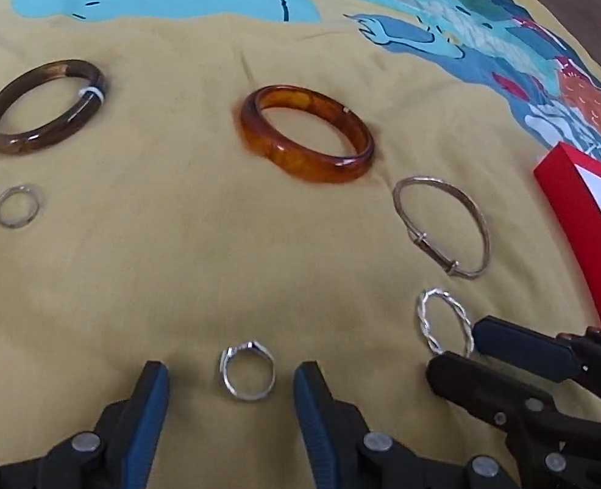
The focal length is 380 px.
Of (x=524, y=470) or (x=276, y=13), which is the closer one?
(x=524, y=470)

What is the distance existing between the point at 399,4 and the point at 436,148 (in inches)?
13.85

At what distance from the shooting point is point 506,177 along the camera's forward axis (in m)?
0.247

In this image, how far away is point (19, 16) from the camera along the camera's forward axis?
0.207 metres

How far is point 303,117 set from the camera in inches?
8.21

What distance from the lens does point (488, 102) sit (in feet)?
1.022

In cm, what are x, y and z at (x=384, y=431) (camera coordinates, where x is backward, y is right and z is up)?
(-11.9, 3.2, -6.4)

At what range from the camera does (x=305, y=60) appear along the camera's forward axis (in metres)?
0.244

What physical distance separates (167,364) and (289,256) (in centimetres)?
6.3

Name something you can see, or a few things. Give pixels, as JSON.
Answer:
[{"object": "small plain ring", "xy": [16, 204]}, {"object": "dark brown bangle", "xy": [43, 108]}, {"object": "thin metal bangle", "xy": [440, 224]}, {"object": "small silver ring", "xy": [247, 371]}, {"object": "amber bangle", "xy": [308, 132]}]

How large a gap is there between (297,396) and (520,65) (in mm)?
724

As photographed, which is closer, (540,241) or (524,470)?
(524,470)

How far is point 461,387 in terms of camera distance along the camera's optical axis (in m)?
0.125

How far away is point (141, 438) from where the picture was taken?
73mm

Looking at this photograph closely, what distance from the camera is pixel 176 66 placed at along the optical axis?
0.198 m

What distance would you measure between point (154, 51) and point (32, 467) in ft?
0.749

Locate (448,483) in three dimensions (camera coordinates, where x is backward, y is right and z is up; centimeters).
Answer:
(-6.8, 3.7, -5.2)

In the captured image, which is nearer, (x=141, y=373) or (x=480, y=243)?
(x=141, y=373)
